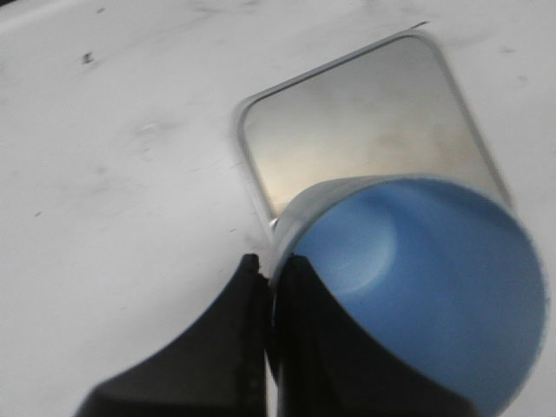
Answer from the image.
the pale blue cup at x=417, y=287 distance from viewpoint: 17.5 centimetres
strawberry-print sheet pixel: not found
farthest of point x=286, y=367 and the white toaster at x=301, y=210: can't see any white toaster
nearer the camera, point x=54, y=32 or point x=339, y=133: point x=339, y=133
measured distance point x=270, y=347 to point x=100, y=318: 21.0 centimetres
